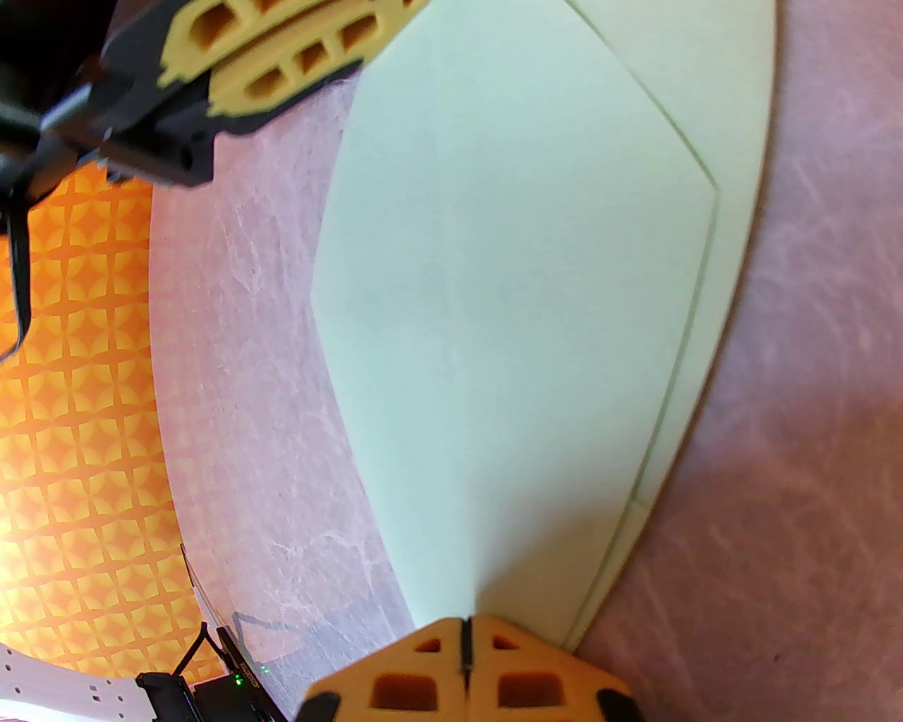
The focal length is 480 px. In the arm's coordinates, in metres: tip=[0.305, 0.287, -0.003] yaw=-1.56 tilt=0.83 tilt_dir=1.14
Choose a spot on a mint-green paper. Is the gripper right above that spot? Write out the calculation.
Mint-green paper: pixel (535, 282)
Where the gripper would land: (471, 621)
Offset right in the image ~ 0.016 m
Offset up in the image ~ 0.067 m
Image right, in the arm's axes = (cos(yaw), sin(yaw)) = (cos(-1.56), sin(-1.56)) = (0.011, -1.000)
Image up, in the arm's axes = (-sin(yaw), cos(yaw)) = (1.000, 0.011)
Move = offset right * image right + offset up * image up = 0.016 * (0.011, -1.000) + 0.067 * (1.000, 0.011) = (0.067, -0.015) m
New position = tip + move = (0.305, 0.287) + (0.067, -0.015) = (0.372, 0.272) m
Length of the move = sqrt(0.067**2 + (-0.015)**2) = 0.069 m
Lined up (within 0.02 m)? 0.069 >= 0.02, so no
